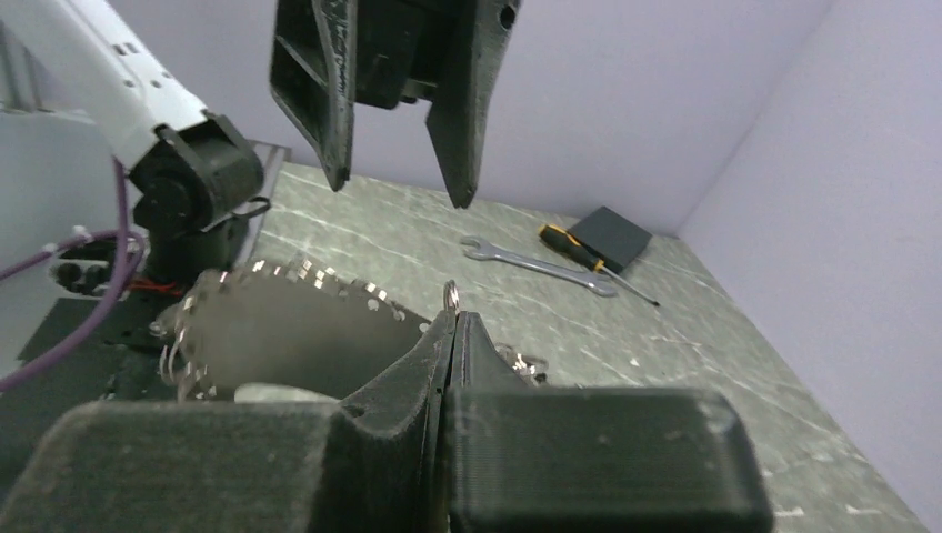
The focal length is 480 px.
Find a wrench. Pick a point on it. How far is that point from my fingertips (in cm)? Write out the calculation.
Where the fingertips would meet: pixel (461, 325), depth ≈ 14.9 cm
Wrench: pixel (482, 252), depth ≈ 64.2 cm
Ahead = object depth - fingertip depth = 64.2 - 14.9 = 49.3 cm
Right of the fingertips ≈ 1.0 cm
Down from the fingertips ≈ -3.4 cm
Straight-line distance = sqrt(ahead^2 + right^2 + down^2) = sqrt(49.3^2 + 1.0^2 + (-3.4)^2) = 49.4 cm
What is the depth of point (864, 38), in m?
0.639
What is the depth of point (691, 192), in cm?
87.8
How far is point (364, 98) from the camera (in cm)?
23.0
